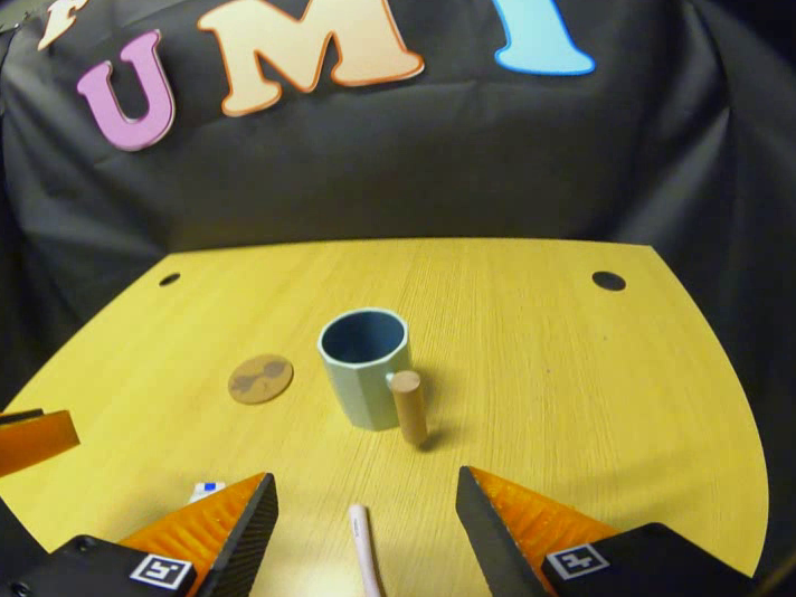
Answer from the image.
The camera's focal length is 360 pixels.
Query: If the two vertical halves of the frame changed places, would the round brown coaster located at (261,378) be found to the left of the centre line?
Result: no
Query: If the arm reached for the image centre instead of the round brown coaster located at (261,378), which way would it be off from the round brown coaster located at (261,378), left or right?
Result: right
